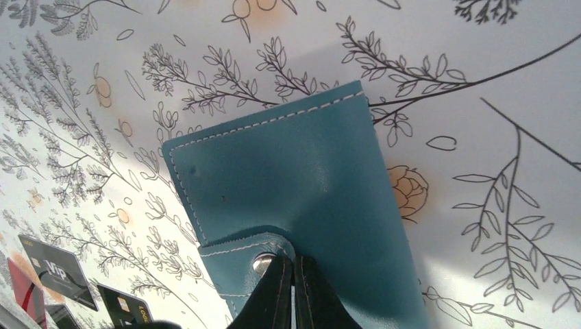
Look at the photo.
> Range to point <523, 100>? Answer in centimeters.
About 6.5 centimeters from the camera.
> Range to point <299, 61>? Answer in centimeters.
About 8.5 centimeters from the camera.
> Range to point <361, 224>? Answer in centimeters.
About 8.3 centimeters from the camera.
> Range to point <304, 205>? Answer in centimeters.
About 8.7 centimeters from the camera.
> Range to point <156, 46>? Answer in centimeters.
About 10.7 centimeters from the camera.
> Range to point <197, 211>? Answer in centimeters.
About 10.3 centimeters from the camera.
